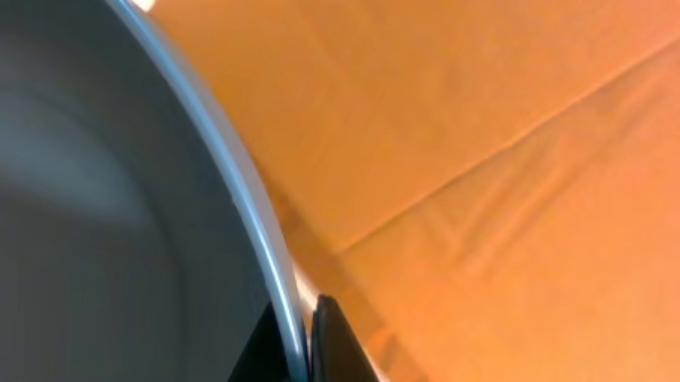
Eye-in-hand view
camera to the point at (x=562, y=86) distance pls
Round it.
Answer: 17 in
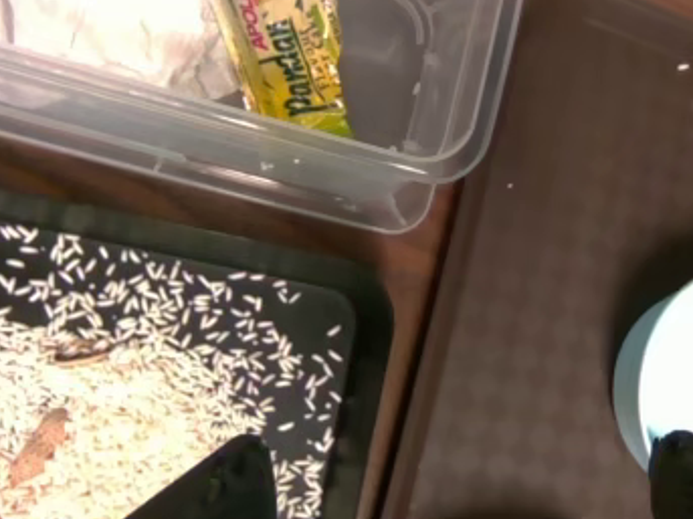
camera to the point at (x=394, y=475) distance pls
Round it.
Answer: 12 in
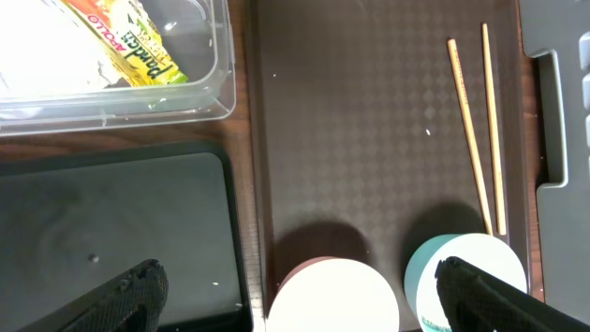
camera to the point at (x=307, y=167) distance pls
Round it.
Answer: 12 in
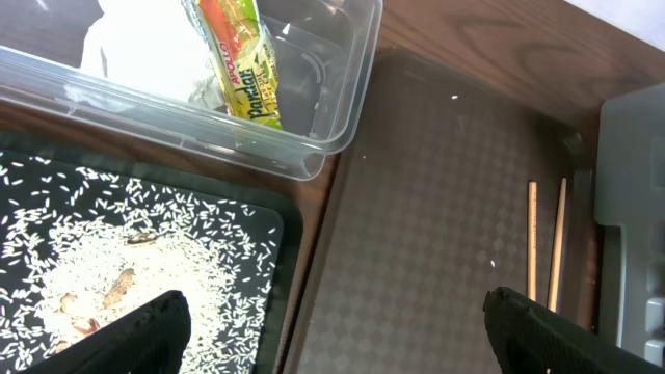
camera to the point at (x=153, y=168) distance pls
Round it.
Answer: 11 in
